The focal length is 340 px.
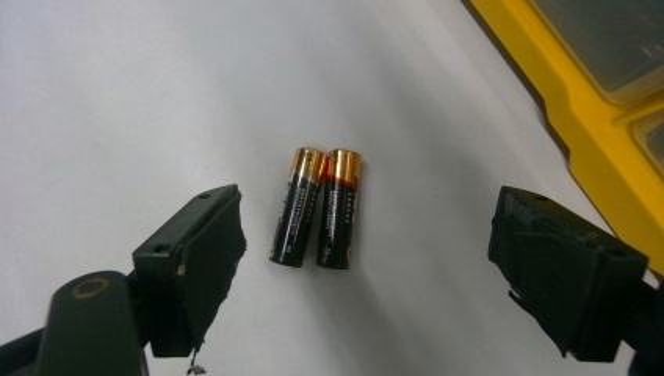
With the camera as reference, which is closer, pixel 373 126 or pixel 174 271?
pixel 174 271

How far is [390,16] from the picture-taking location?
16.8 centimetres

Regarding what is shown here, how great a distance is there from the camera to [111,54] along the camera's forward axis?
0.159m

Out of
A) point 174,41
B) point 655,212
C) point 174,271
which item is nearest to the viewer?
point 174,271

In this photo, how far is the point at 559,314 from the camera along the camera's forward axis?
70 mm

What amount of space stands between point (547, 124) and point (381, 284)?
4.36 inches

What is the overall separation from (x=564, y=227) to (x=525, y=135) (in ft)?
0.348

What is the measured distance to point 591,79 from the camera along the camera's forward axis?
0.139 m

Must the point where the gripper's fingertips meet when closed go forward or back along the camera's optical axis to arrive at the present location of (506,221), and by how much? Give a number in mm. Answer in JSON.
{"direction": "back", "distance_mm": 23}

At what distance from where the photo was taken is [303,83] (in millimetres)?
161

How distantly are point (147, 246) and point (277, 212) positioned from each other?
8.5cm

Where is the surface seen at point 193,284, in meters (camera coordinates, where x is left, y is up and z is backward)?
(0.028, -0.020, -0.069)

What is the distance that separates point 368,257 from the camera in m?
0.149

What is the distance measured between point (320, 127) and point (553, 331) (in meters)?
0.116

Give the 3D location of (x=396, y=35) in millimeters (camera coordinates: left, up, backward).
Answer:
(-32, 75, -167)

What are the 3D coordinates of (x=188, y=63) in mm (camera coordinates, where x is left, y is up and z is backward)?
(67, 58, -160)

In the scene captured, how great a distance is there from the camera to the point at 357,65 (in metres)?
0.163

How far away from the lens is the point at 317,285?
0.147 metres

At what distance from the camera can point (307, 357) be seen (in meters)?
0.142

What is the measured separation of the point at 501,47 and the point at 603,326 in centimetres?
14.5

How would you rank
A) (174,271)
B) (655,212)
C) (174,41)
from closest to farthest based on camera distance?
(174,271)
(655,212)
(174,41)

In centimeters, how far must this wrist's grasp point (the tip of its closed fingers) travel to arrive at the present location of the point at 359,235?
4.1

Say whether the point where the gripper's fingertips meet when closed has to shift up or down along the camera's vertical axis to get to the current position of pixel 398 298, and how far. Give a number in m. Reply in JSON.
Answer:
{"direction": "down", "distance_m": 0.041}

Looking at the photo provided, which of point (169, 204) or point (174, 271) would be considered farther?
point (169, 204)

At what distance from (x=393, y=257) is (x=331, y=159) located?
5.1 centimetres

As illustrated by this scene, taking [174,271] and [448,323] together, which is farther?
[448,323]

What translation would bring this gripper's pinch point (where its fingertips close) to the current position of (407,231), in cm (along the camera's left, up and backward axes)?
(-2.5, -1.3, -4.0)
